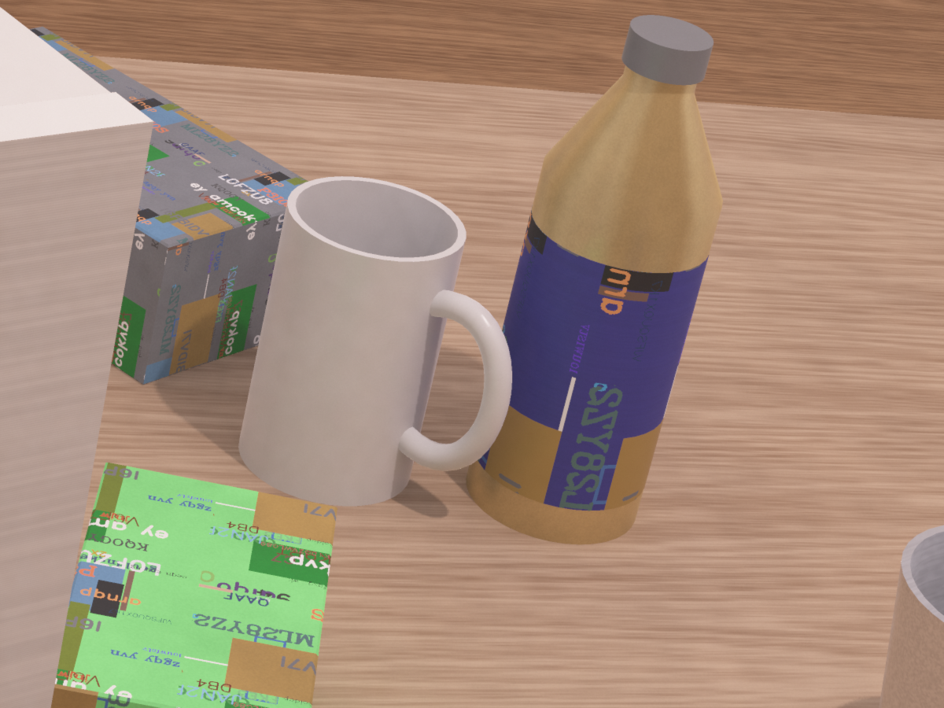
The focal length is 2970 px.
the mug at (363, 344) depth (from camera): 1055 millimeters
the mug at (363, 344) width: 94 millimeters
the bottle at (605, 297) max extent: 198 millimeters
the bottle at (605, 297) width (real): 65 millimeters
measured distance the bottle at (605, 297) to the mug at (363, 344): 88 millimeters
